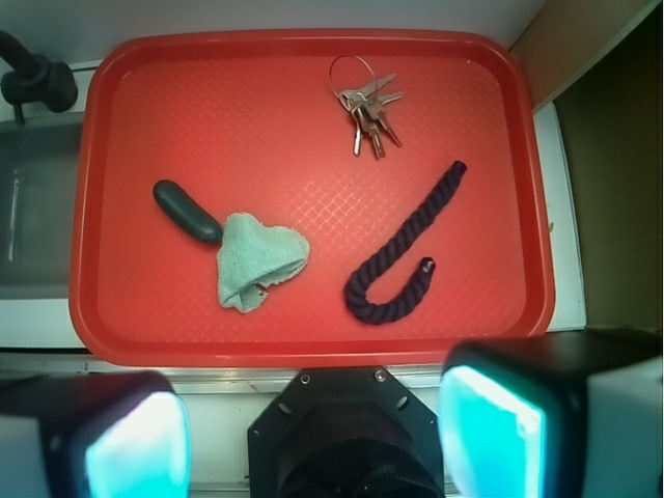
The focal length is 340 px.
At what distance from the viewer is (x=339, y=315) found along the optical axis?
0.932ft

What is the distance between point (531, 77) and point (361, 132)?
16.8 cm

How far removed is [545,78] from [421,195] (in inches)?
5.94

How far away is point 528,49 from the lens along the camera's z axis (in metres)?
0.296

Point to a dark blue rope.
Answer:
[392,252]

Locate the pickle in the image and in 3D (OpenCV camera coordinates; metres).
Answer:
(185, 208), at (-0.105, -0.037, 0.275)

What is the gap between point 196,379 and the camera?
10.93 inches

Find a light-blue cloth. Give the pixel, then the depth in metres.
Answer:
(260, 258), 0.259 metres

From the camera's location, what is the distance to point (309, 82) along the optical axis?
1.003ft

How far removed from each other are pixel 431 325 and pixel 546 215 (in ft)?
0.454

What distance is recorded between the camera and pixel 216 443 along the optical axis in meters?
0.274

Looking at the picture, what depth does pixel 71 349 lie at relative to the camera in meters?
0.281

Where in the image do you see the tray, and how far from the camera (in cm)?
(209,104), 30.2 cm

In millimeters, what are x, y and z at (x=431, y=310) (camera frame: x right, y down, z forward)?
(97, 48, 286)

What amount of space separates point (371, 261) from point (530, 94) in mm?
219

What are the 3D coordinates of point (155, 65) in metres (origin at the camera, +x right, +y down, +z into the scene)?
(-0.148, -0.174, 0.304)

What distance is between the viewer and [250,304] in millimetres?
279

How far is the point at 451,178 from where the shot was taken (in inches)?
11.54
